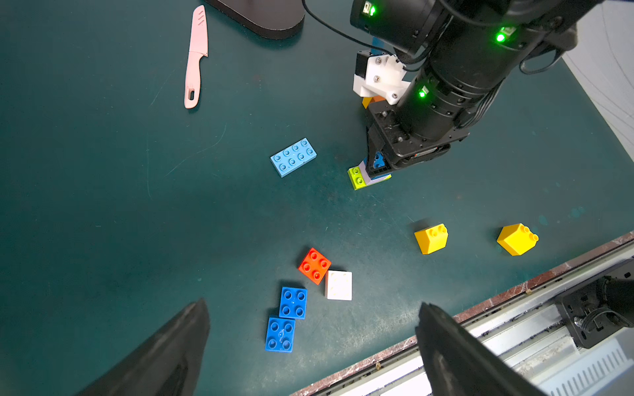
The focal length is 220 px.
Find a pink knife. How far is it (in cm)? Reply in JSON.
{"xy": [195, 58], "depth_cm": 35.3}
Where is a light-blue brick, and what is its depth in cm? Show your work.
Pixel: (293, 157)
Edge pixels: (275, 168), (311, 146)
Span in the image = √((311 - 275)² + (168 - 146)²) = 42 px
True span ≈ 6.2 cm
Depth = focal length · true span / span in the image = 220 · 6.2 / 42 = 32.5 cm
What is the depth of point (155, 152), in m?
0.306
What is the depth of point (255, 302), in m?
0.275
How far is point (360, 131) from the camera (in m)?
0.364
